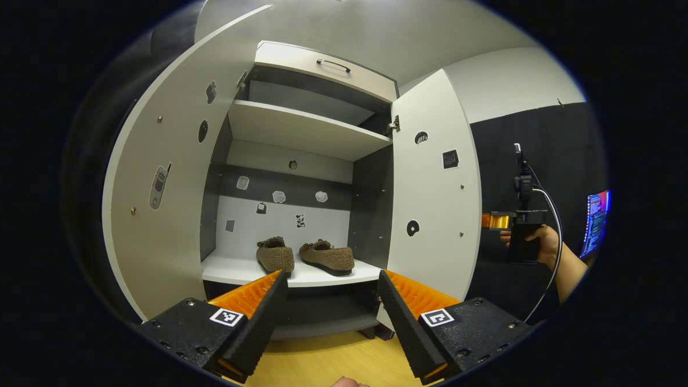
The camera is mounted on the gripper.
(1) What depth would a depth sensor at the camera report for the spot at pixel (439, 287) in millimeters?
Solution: Roughly 291 millimeters.
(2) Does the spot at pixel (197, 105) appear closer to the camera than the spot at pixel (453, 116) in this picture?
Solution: Yes.
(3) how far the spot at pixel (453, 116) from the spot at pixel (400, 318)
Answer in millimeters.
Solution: Roughly 412 millimeters.
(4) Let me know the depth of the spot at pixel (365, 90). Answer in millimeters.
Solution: Roughly 483 millimeters.
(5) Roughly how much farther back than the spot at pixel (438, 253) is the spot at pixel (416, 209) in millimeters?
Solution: Roughly 78 millimeters.
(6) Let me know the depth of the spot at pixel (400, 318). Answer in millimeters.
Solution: Roughly 82 millimeters.
